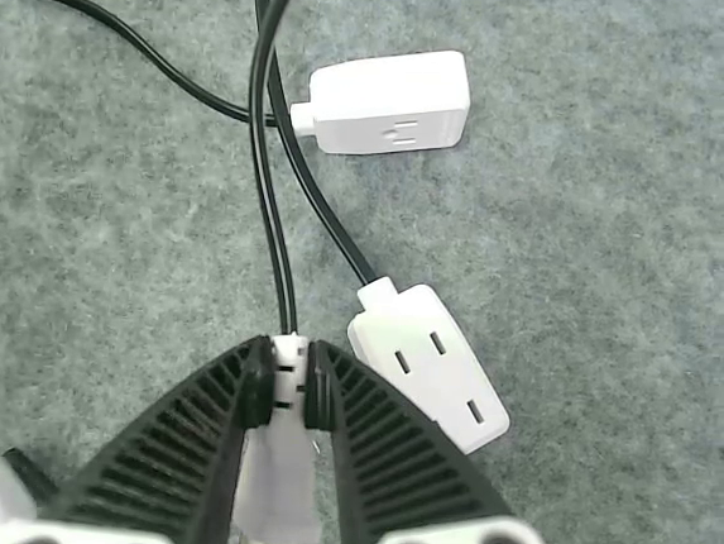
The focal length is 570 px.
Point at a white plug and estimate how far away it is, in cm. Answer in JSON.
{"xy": [404, 334], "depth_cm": 17.1}
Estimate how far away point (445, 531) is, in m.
0.076
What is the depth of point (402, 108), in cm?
17.8
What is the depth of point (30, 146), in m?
0.198
